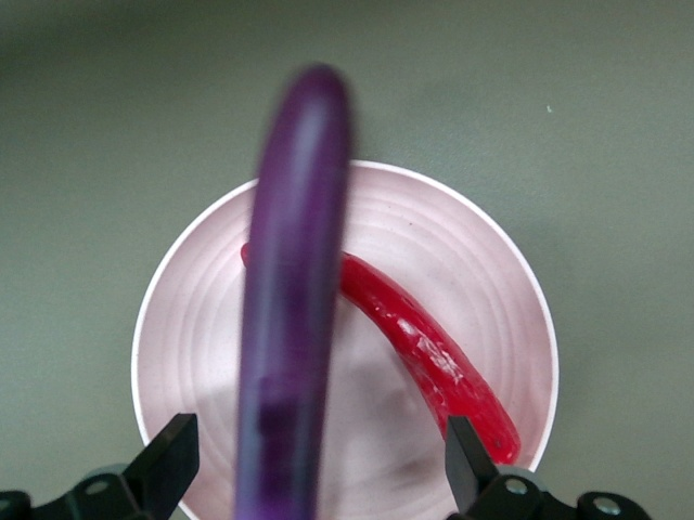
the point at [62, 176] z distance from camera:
0.225 meters.
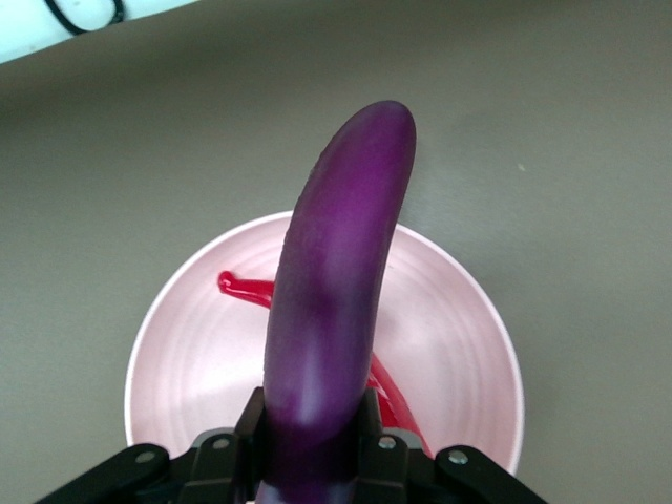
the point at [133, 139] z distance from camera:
0.239 meters.
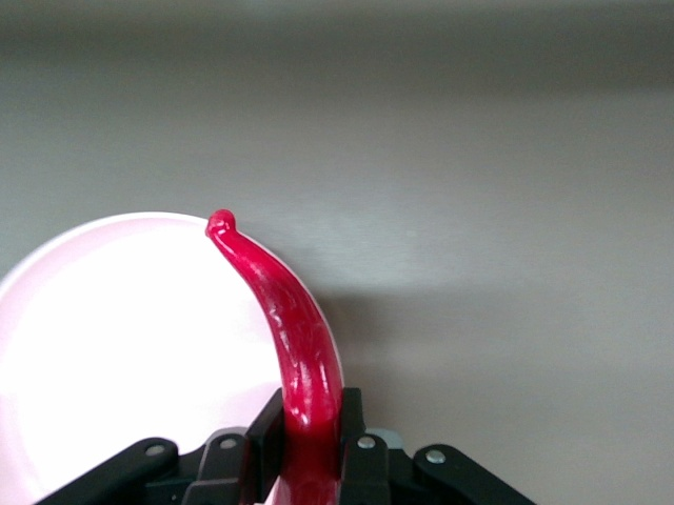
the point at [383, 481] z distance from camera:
0.094 meters.
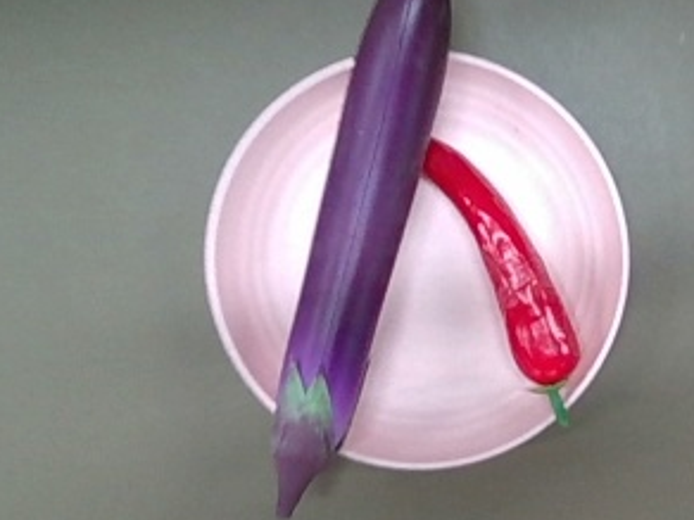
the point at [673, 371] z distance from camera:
0.442 meters.
